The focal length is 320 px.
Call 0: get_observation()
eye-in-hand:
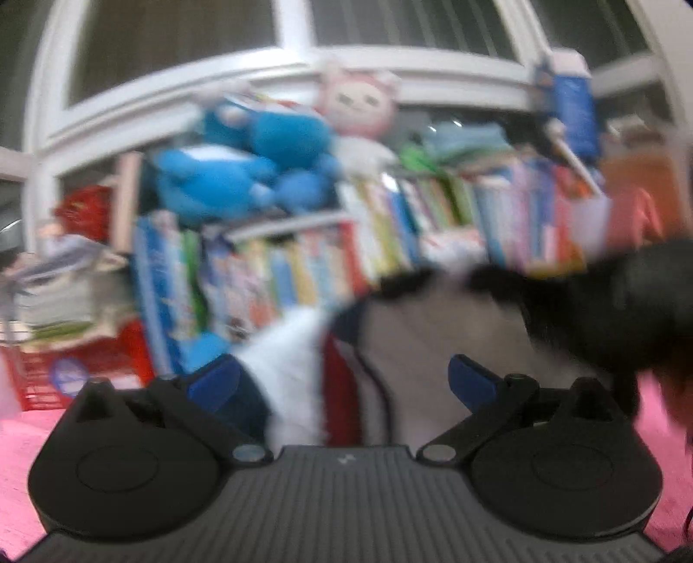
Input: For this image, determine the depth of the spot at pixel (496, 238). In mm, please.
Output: The camera is 563 mm from the spot at pixel (496, 238).
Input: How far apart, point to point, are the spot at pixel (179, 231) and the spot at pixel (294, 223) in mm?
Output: Roughly 184 mm.
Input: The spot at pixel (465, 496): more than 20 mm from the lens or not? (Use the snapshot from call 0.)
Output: yes
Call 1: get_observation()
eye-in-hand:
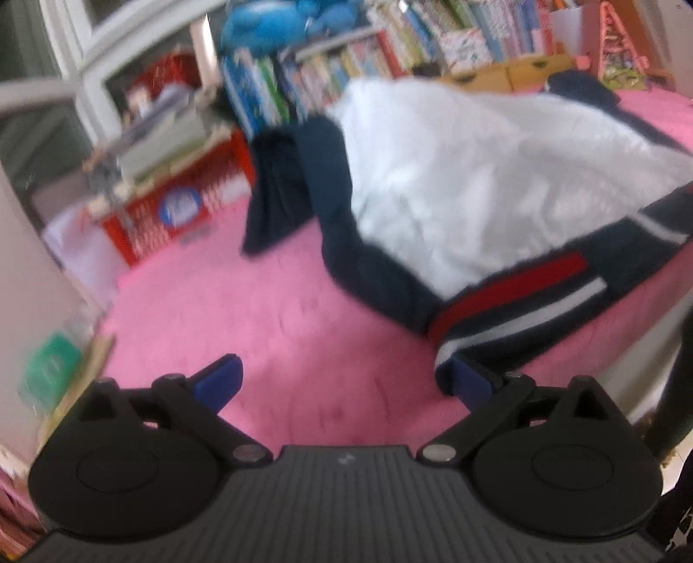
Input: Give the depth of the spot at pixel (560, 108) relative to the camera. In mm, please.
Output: I'd estimate 326 mm.
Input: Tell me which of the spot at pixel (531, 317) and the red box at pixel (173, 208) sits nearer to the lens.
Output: The spot at pixel (531, 317) is closer.
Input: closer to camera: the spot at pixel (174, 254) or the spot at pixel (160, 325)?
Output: The spot at pixel (160, 325), it seems.
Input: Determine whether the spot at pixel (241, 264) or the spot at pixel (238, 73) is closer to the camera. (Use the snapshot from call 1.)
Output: The spot at pixel (241, 264).
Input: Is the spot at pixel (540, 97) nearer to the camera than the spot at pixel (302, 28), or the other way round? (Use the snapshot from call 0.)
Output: the spot at pixel (302, 28)
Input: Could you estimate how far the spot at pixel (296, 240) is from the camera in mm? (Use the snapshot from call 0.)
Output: 513 mm.
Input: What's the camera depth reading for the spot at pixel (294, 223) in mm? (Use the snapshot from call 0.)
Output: Maybe 491 mm.
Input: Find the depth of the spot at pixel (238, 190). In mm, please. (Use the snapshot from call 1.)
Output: Depth: 600 mm.
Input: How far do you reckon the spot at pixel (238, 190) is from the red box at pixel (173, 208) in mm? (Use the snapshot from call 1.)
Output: Somewhere around 147 mm.
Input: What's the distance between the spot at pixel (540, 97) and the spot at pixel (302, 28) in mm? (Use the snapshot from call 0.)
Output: Approximately 632 mm.
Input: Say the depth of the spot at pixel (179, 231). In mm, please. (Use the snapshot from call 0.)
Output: 450 mm, roughly.
